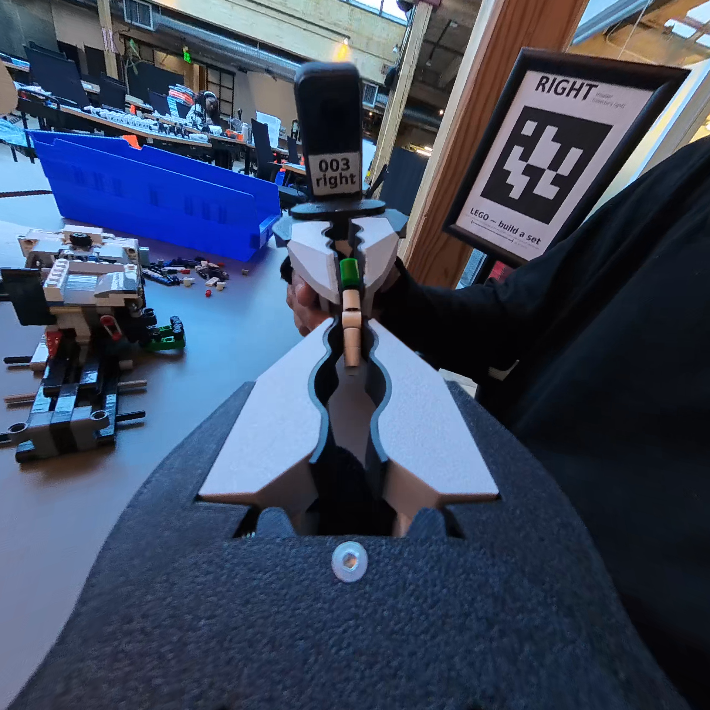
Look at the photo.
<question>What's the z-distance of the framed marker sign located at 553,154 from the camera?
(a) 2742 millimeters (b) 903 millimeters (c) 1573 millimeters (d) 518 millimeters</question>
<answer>(d)</answer>
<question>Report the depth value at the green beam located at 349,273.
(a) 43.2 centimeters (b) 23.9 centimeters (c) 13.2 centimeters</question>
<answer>(c)</answer>
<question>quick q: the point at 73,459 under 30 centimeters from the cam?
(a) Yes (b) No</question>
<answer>(a)</answer>
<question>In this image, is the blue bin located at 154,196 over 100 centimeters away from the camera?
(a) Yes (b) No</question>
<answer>(b)</answer>
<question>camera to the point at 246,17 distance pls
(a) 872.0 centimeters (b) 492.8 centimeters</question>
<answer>(b)</answer>
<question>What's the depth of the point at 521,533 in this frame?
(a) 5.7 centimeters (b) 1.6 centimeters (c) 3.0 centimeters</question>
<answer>(a)</answer>
